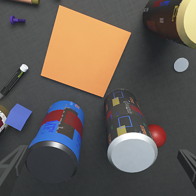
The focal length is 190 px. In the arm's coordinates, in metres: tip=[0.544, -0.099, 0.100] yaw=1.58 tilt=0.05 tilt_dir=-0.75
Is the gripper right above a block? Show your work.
Block: pixel (18, 116)
Going straight down, the gripper lands at: (100, 78)
Error right in the image ~ -0.134 m
Error up in the image ~ -0.065 m
Image right, in the arm's axes = (cos(yaw), sin(yaw)) = (cos(1.58), sin(1.58)) = (-0.009, 1.000)
Image up, in the arm's axes = (-sin(yaw), cos(yaw)) = (-1.000, -0.009)
Move = error right * image right + error up * image up = -0.134 * (-0.009, 1.000) + (-0.065) * (-1.000, -0.009) = (0.066, -0.133) m
Goal = tip + move = (0.544, -0.099) + (0.066, -0.133) = (0.610, -0.232) m
Distance to move = sqrt(0.066**2 + (-0.133)**2) = 0.148 m
Lined up (within 0.02 m)? 0.148 >= 0.02, so no
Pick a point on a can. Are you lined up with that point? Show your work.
Can: pixel (128, 133)
Going straight down, the gripper lands at: (100, 78)
Error right in the image ~ 0.028 m
Error up in the image ~ -0.018 m
Image right, in the arm's axes = (cos(yaw), sin(yaw)) = (cos(1.58), sin(1.58)) = (-0.009, 1.000)
Image up, in the arm's axes = (-sin(yaw), cos(yaw)) = (-1.000, -0.009)
Move = error right * image right + error up * image up = 0.028 * (-0.009, 1.000) + (-0.018) * (-1.000, -0.009) = (0.018, 0.028) m
Goal = tip + move = (0.544, -0.099) + (0.018, 0.028) = (0.562, -0.071) m
Distance to move = sqrt(0.018**2 + 0.028**2) = 0.033 m
Lined up (within 0.02 m)? 0.033 >= 0.02, so no
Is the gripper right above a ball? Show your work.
Ball: pixel (158, 134)
Going straight down, the gripper lands at: (100, 78)
Error right in the image ~ 0.095 m
Error up in the image ~ -0.083 m
Image right, in the arm's axes = (cos(yaw), sin(yaw)) = (cos(1.58), sin(1.58)) = (-0.009, 1.000)
Image up, in the arm's axes = (-sin(yaw), cos(yaw)) = (-1.000, -0.009)
Move = error right * image right + error up * image up = 0.095 * (-0.009, 1.000) + (-0.083) * (-1.000, -0.009) = (0.082, 0.096) m
Goal = tip + move = (0.544, -0.099) + (0.082, 0.096) = (0.626, -0.003) m
Distance to move = sqrt(0.082**2 + 0.096**2) = 0.126 m
Lined up (within 0.02 m)? 0.126 >= 0.02, so no
